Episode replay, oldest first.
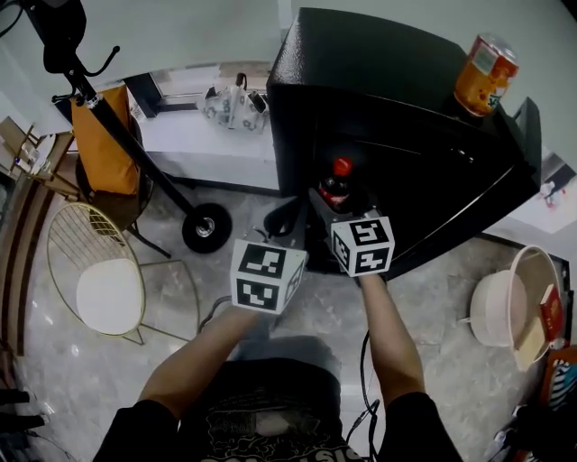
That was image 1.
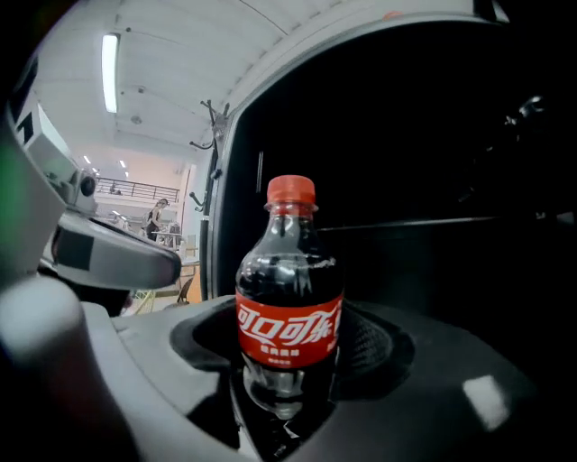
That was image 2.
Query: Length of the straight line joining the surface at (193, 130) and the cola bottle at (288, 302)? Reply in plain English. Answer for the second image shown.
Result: roughly 323.3 cm
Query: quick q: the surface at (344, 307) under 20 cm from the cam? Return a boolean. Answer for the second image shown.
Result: true
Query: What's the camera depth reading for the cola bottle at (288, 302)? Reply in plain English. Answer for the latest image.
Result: It's 5.2 cm away.
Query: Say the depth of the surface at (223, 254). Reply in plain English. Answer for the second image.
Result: Estimated at 12.5 cm.
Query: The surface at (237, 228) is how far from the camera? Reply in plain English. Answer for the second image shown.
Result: Estimated at 13.5 cm.
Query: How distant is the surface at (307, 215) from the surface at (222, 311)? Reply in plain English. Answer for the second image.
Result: I'd say 6.8 cm.
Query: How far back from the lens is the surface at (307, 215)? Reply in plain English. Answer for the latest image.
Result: I'd say 7.4 cm.
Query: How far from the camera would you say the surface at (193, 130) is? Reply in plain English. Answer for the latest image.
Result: 191.8 cm from the camera.
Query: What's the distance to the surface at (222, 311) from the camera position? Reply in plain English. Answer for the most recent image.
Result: 6.0 cm, roughly.
